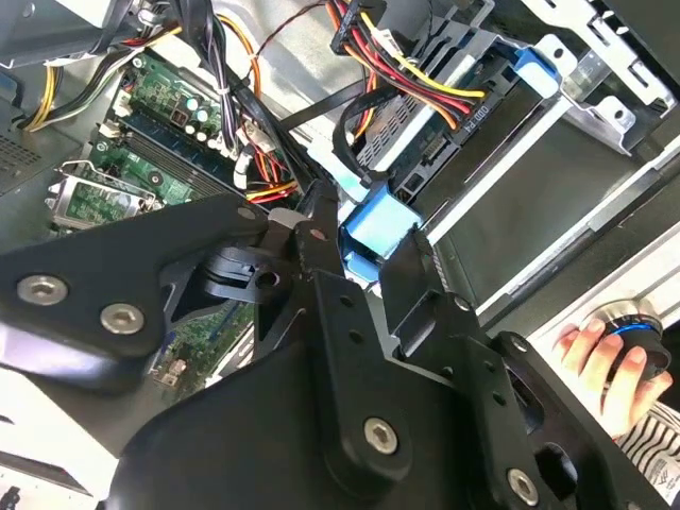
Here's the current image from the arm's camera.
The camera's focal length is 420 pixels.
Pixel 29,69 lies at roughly 295 mm from the camera.
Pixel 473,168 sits 179 mm from the camera.
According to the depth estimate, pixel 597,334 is 396 mm from the camera.
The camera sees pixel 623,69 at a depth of 143 mm.
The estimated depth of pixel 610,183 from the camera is 188 mm.
